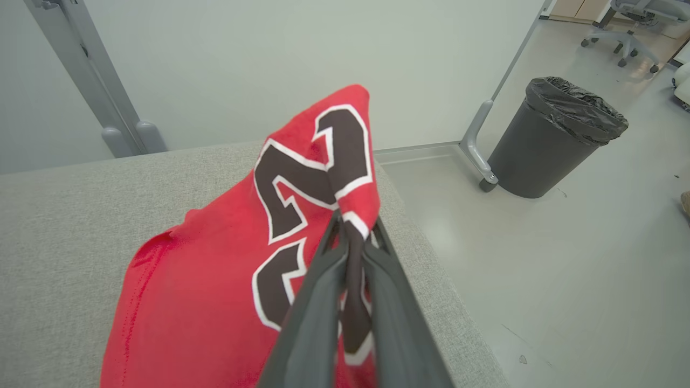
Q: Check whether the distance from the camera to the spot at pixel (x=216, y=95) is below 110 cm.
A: Yes.
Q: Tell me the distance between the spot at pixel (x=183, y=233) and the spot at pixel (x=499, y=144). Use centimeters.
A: About 107 cm.
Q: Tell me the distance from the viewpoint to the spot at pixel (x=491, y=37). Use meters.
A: About 0.69 m.
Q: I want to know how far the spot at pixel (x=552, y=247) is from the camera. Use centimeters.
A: About 84 cm.
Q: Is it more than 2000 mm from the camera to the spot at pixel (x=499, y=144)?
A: No.
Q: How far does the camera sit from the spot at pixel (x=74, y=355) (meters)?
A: About 0.18 m.
